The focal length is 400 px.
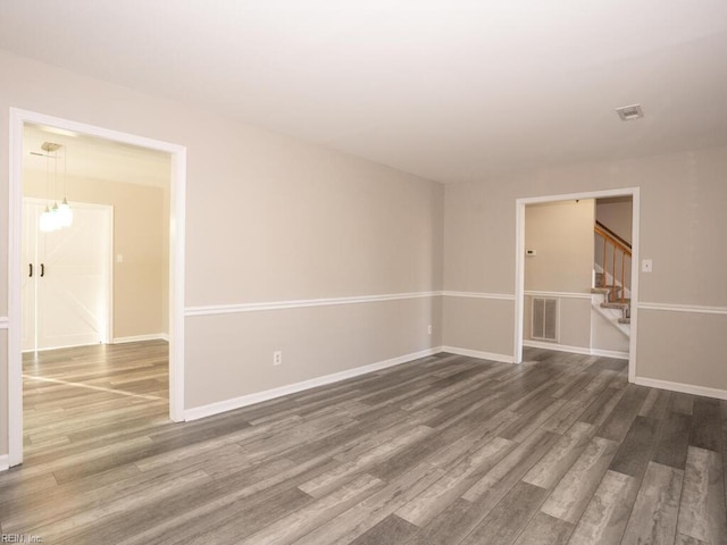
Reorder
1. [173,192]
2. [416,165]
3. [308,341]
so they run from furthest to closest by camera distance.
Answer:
[416,165] → [308,341] → [173,192]

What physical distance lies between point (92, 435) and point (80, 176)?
4600mm

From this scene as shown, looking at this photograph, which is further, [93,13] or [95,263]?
[95,263]

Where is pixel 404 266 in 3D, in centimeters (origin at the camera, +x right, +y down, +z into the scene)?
(56, -8, 538)

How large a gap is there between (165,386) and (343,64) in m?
3.56

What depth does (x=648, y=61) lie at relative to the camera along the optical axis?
2.42 meters

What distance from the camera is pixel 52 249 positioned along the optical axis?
231 inches

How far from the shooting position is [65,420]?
320 cm

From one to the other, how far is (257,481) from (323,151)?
317 centimetres

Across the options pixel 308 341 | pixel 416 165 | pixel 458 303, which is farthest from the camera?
pixel 458 303

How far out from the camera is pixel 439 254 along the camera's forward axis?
5.97 meters

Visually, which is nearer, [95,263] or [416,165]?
[416,165]

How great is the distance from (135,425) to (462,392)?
116 inches

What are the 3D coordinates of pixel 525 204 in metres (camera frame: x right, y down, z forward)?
(2.32, -0.97, 5.76)

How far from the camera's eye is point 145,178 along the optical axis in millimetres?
6266

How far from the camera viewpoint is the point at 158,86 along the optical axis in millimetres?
2893

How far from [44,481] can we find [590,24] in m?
3.90

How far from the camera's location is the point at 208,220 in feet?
11.0

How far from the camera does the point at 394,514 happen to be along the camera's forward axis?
2.04 metres

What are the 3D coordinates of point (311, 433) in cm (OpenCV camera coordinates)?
(-39, 121, 303)

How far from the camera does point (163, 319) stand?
22.9ft

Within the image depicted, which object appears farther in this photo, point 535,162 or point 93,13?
point 535,162

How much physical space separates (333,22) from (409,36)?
0.43 meters
